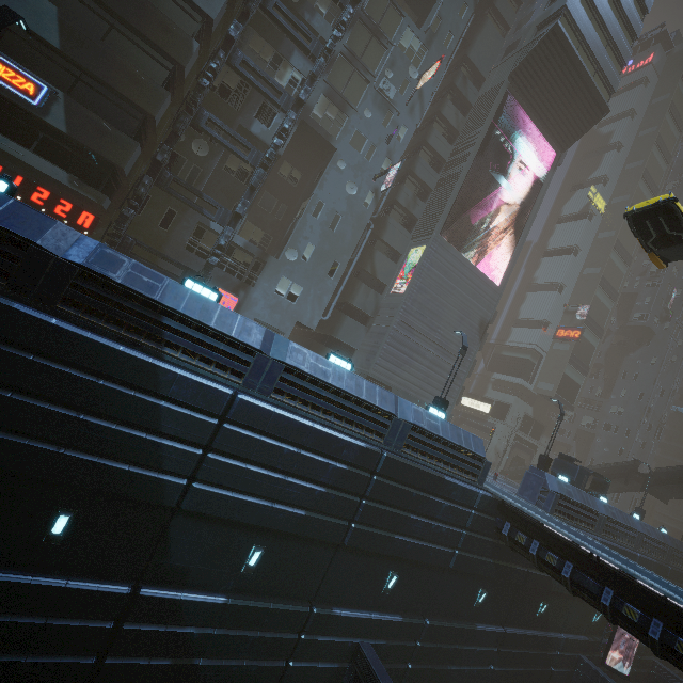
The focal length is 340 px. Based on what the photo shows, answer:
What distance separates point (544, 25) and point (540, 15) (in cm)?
189

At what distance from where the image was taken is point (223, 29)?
20.1 m

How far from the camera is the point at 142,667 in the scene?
9.74 meters

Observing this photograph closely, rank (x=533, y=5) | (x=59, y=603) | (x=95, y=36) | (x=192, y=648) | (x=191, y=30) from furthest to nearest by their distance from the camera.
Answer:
1. (x=533, y=5)
2. (x=191, y=30)
3. (x=95, y=36)
4. (x=192, y=648)
5. (x=59, y=603)

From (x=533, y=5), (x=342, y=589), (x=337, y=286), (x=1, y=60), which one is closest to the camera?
(x=342, y=589)

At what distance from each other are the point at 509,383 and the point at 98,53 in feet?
169

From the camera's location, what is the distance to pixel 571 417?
192 feet

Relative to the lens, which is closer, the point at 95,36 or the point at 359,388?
the point at 359,388

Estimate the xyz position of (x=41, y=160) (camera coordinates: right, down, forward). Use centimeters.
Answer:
(-1309, -788, 1488)

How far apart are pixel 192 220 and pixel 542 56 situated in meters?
30.2

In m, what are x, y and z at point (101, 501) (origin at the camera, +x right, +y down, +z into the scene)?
(-6.36, 4.23, 9.06)

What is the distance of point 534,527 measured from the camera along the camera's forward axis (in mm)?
14430

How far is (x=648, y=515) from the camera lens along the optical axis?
6500 cm

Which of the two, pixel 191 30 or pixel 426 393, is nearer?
pixel 191 30

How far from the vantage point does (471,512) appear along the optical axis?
15.4 metres

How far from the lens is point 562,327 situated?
158ft

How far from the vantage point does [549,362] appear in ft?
156

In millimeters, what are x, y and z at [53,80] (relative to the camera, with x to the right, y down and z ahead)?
(-12685, -11509, 15062)

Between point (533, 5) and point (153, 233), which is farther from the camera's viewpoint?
point (533, 5)

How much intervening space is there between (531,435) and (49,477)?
5417 centimetres

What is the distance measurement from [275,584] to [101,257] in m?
11.5

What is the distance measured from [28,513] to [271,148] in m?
19.7

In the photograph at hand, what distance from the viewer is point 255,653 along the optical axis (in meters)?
11.3
